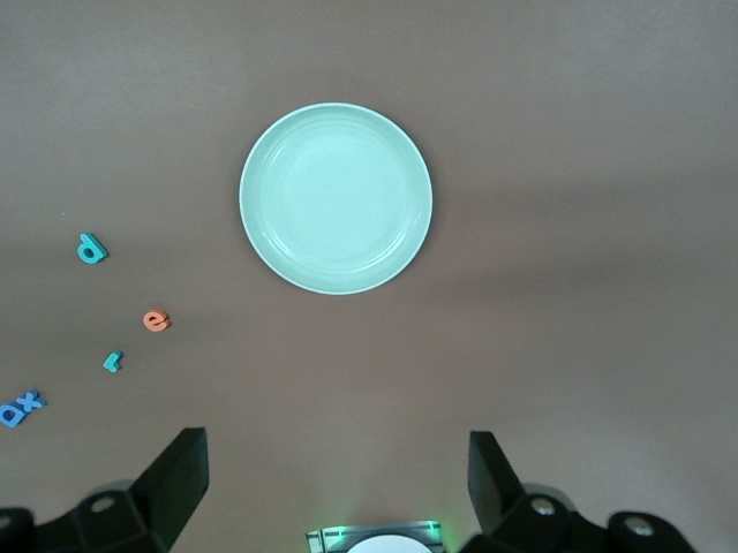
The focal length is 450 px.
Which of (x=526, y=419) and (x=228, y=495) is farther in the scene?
(x=228, y=495)

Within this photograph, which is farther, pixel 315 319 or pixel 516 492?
pixel 315 319

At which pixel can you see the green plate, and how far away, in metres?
(334, 198), 0.479 metres

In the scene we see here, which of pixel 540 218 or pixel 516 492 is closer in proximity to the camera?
pixel 516 492

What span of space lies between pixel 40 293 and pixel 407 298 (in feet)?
1.40

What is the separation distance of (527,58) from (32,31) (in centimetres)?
47.7

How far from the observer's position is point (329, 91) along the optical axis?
44.4 cm

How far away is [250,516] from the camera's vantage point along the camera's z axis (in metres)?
0.64

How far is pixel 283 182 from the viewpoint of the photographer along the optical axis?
0.47 m

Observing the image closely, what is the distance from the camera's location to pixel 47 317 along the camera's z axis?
0.53 meters

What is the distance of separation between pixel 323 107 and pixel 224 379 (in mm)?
348

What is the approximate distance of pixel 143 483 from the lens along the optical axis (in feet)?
0.38

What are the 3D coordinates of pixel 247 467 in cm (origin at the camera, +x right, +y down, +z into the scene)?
(-17.1, 25.9, 60.9)

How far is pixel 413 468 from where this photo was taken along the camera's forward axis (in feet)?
2.01

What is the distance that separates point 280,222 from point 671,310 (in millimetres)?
473

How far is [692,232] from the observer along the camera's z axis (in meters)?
0.50

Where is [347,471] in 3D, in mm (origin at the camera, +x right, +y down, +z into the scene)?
(-34, 267, 614)

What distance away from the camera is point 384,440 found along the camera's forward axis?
0.59 m
